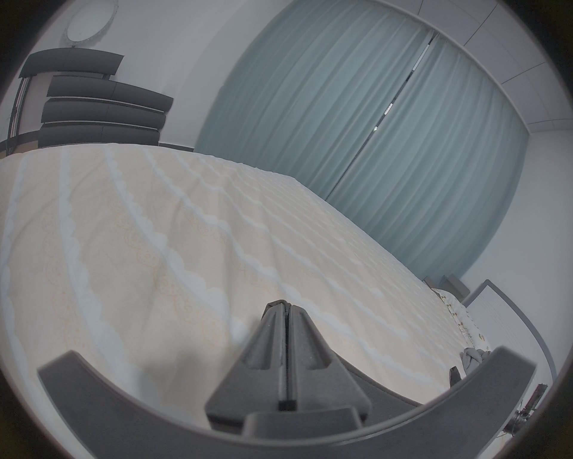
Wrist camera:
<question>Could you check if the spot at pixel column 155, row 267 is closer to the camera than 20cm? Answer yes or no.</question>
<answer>Yes</answer>
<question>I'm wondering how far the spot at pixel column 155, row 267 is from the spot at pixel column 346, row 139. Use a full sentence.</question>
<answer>In the real scene, the spot at pixel column 346, row 139 and the spot at pixel column 155, row 267 are separated by 143.0cm, point to point.</answer>
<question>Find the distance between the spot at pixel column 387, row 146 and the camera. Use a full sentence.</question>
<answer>The estimated depth of the spot at pixel column 387, row 146 from the camera is 101.0cm.</answer>
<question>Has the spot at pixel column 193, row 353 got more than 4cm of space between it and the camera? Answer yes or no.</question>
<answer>Yes</answer>
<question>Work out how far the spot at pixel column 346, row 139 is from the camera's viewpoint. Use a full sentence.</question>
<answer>The camera is separated from the spot at pixel column 346, row 139 by 112.4cm.</answer>
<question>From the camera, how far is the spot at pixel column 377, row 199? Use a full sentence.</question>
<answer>From the lens, the spot at pixel column 377, row 199 is about 115.4cm away.</answer>
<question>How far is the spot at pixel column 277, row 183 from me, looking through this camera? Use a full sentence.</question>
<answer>The spot at pixel column 277, row 183 sits 59.8cm from the camera.</answer>
